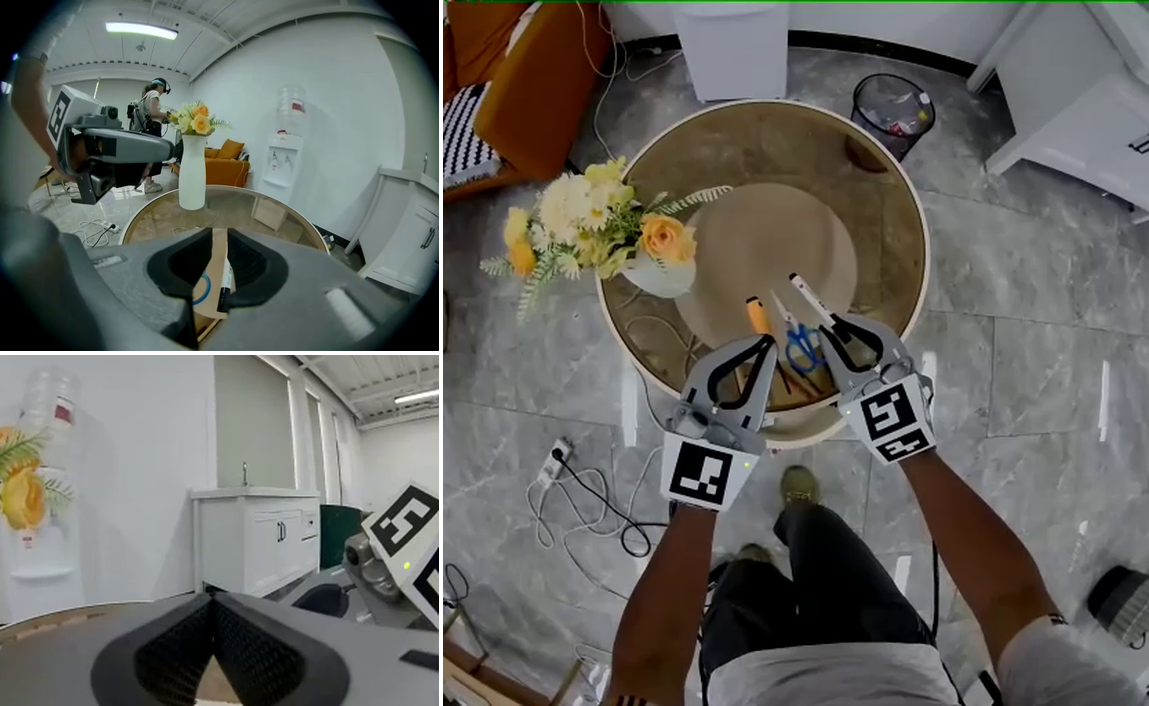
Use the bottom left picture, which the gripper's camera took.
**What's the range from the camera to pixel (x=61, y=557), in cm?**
Approximately 73.6 cm.

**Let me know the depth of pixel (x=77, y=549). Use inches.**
30.5 in or so.

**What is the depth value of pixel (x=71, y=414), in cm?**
The depth is 72.9 cm.

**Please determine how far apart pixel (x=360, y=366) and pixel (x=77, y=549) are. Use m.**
Approximately 4.408 m.

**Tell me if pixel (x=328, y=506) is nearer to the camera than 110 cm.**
No

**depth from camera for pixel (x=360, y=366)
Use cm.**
Maybe 245.7 cm.

